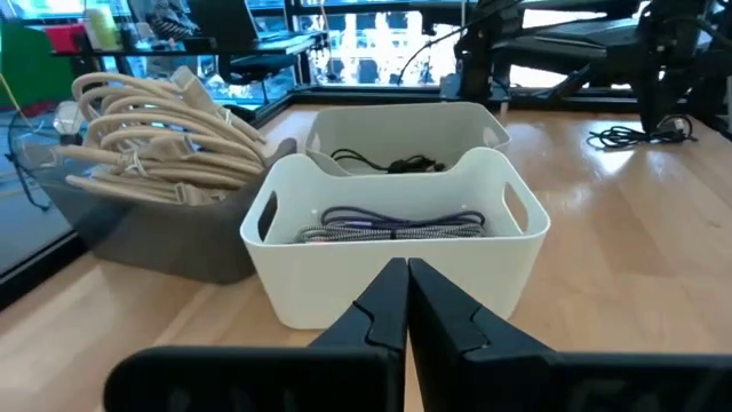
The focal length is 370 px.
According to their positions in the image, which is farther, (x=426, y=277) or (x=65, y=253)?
(x=65, y=253)

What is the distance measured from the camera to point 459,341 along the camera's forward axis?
61mm

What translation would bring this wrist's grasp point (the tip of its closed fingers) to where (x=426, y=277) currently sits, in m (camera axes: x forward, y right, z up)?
(-0.020, 0.004, 0.003)

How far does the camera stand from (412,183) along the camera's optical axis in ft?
1.11

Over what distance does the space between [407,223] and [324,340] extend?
28.0 cm

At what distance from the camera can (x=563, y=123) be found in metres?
0.61

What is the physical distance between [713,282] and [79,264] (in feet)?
1.79

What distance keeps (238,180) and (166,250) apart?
0.274 feet

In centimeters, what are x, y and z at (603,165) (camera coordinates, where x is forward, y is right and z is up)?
(46.9, 29.9, 5.7)

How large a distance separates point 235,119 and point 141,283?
0.17m

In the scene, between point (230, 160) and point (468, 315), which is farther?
point (230, 160)

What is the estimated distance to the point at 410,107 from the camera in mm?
437

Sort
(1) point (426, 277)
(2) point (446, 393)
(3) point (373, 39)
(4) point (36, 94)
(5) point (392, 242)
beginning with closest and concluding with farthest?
(2) point (446, 393)
(1) point (426, 277)
(5) point (392, 242)
(4) point (36, 94)
(3) point (373, 39)

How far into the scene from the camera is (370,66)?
336.9 cm

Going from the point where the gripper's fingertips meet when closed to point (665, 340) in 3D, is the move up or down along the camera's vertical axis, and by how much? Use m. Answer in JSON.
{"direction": "down", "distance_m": 0.069}

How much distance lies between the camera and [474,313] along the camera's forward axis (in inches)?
2.81

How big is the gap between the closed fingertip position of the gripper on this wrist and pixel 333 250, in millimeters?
113

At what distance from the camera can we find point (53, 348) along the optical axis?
0.26m

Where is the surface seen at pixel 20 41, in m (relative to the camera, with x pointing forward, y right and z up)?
(2.332, -2.218, 1.065)

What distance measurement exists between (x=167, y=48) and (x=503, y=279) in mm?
2391

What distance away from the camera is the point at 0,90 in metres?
2.38

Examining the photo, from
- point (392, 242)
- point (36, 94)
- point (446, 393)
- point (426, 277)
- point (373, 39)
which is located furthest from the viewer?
point (373, 39)

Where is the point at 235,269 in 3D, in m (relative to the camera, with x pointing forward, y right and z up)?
(0.306, -0.111, -0.050)

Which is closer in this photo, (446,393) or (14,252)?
(446,393)

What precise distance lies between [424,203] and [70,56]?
278.4 cm

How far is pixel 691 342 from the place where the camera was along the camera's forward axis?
243mm

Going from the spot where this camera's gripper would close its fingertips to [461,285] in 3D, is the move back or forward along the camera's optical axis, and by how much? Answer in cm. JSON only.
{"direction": "forward", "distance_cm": 12.9}
